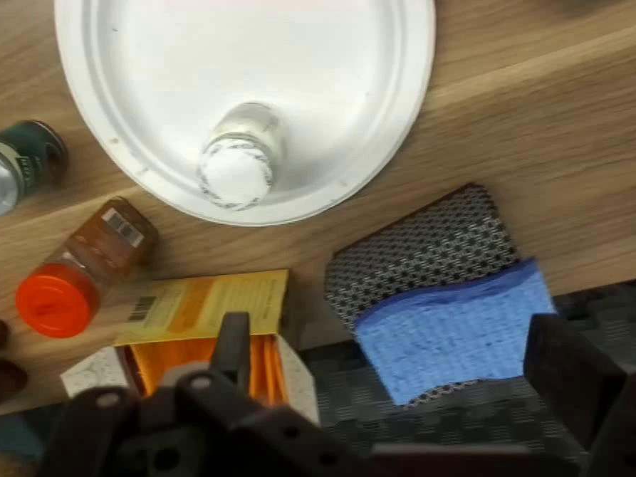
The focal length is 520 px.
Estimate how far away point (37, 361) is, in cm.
46.5
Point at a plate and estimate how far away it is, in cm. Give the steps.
Pixel: (107, 85)
Edges: (80, 113), (417, 113)
Size in pixels = 417 − 80 = 337 px
Real size ≈ 21.0 cm
Depth = focal length × real size ÷ size in pixels = 520 × 21.0 ÷ 337 = 32.4 cm
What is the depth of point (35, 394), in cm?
48.6
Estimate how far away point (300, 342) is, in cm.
42.7
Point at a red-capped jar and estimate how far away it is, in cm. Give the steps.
Pixel: (75, 274)
Edges: (61, 245), (105, 291)
Size in pixels = √((105 − 61)² + (291 − 245)²) = 64 px
Real size ≈ 3.8 cm
Depth = focal length × real size ÷ size in pixels = 520 × 3.8 ÷ 64 = 30.9 cm
